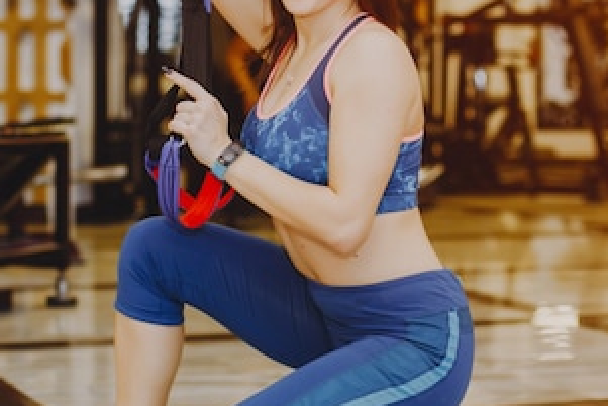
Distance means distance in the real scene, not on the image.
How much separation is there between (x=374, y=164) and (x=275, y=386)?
361mm

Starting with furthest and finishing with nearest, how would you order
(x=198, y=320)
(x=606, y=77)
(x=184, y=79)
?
(x=606, y=77) > (x=198, y=320) > (x=184, y=79)

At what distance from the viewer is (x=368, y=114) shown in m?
2.30

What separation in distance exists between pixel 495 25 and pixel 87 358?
6.38 metres

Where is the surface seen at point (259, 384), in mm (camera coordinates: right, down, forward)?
(-112, 460, 4091)

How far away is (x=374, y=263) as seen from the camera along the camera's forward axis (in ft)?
7.93

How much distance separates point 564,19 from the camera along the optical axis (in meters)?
10.0

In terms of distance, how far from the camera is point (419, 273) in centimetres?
243

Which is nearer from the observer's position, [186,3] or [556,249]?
[186,3]

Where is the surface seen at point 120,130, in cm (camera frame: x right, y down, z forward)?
(-109, -43, 955)

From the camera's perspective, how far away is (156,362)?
8.48ft

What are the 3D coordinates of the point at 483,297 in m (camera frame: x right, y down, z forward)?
(0.64, 0.34, 5.76)

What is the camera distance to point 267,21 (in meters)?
2.68

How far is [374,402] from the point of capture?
7.72 feet

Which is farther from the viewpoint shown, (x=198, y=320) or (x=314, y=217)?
(x=198, y=320)

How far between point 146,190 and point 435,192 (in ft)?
7.69

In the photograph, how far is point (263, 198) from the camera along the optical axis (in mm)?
2272

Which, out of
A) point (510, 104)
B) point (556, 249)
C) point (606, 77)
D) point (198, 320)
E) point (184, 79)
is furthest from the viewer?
point (606, 77)

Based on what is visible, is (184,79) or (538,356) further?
(538,356)

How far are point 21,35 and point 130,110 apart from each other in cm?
111

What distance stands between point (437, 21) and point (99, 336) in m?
7.40

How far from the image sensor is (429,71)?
10.7 metres

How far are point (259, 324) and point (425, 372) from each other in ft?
1.06
